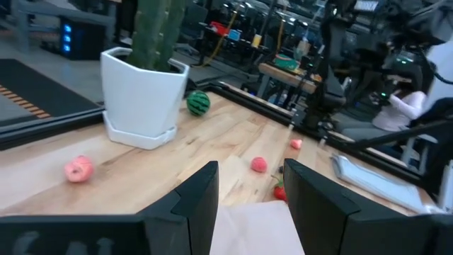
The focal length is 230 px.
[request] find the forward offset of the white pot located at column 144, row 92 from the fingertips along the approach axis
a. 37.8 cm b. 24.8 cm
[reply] b
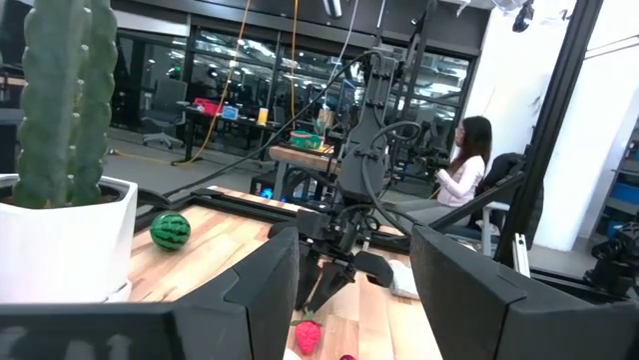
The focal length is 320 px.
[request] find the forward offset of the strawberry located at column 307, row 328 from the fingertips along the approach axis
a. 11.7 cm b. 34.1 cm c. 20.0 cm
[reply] c
